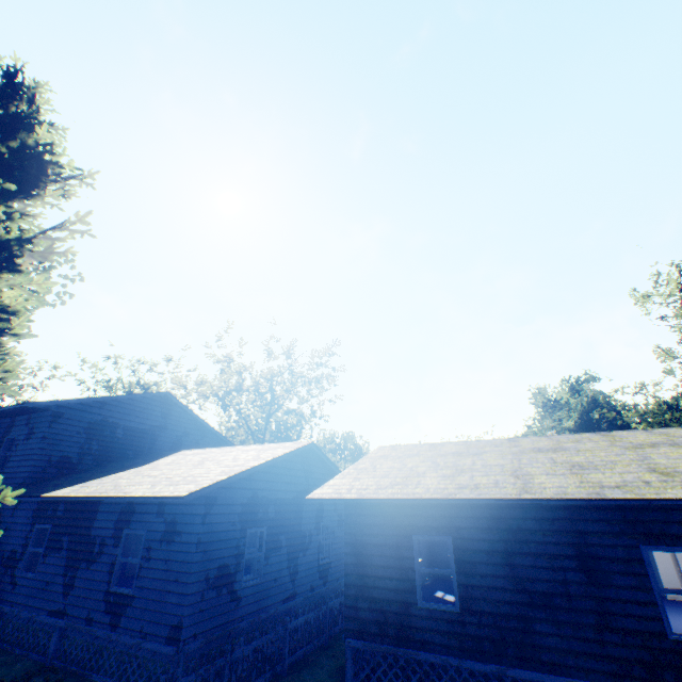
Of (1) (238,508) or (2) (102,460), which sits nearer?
(1) (238,508)

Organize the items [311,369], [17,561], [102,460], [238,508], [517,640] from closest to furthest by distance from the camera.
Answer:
1. [517,640]
2. [238,508]
3. [17,561]
4. [102,460]
5. [311,369]

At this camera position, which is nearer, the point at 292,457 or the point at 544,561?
the point at 544,561

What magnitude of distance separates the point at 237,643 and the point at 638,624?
8.87m

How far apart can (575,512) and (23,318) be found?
1386 cm

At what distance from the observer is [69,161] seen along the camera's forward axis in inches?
392

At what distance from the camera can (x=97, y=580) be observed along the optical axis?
34.0ft

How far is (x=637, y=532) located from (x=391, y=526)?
18.5ft

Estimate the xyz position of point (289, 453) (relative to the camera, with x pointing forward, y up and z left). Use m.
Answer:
(13.13, -4.33, 1.99)

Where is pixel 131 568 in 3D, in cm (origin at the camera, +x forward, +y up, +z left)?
(1712, -1143, 1052)

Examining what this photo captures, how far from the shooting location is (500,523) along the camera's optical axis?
28.3ft

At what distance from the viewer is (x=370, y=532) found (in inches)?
389

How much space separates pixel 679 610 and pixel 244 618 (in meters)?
15.0

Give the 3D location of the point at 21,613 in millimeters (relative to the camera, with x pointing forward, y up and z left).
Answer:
(11055, -8826, 10346)

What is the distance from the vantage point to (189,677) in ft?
23.1

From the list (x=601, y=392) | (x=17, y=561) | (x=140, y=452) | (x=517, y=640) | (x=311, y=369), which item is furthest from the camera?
(x=601, y=392)

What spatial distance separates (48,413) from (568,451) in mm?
20779

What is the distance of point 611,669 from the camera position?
691cm

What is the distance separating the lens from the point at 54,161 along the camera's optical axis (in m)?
9.80

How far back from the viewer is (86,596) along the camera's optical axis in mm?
10305

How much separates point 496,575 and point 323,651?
265 inches

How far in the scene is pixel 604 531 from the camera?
7746 millimetres

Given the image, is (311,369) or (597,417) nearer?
(311,369)
